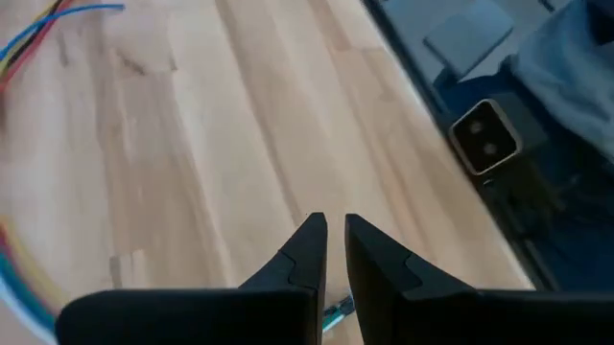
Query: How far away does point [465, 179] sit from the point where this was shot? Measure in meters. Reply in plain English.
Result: The z-distance from the camera to point [465, 179] is 0.244 m.
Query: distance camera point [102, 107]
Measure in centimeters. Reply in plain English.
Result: Along the camera's viewing axis, point [102, 107] is 21.4 cm out.
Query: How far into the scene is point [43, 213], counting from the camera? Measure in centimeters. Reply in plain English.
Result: Looking through the camera, point [43, 213] is about 17.8 cm away.
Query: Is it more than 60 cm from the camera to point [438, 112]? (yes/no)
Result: No.
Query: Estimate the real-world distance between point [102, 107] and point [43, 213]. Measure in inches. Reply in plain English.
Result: Between point [102, 107] and point [43, 213], the distance is 3.1 in.
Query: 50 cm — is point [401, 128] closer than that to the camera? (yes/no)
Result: Yes.
